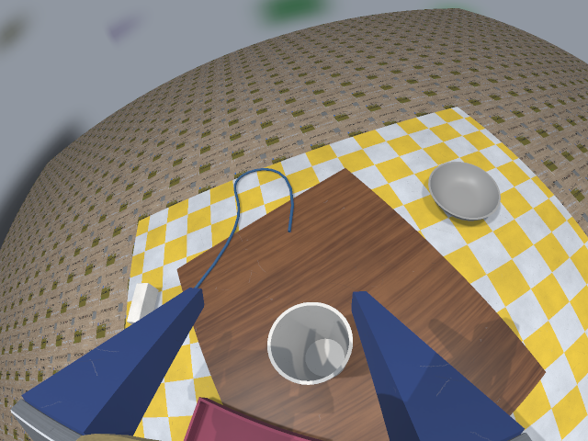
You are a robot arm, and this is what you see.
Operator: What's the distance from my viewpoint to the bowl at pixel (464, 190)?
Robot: About 13.8 in.
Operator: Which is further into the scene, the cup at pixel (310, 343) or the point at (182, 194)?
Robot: The point at (182, 194).
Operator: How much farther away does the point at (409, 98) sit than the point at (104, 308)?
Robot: About 17.2 in.
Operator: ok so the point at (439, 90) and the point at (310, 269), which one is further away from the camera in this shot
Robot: The point at (439, 90).
